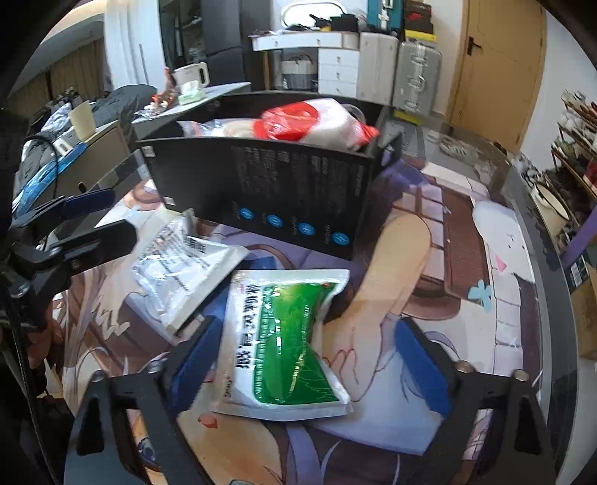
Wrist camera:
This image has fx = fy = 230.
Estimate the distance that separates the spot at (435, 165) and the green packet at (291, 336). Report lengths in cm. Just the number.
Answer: 26.5
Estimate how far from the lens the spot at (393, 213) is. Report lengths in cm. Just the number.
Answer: 17.9
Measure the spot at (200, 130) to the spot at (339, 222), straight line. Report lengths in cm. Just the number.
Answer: 13.5
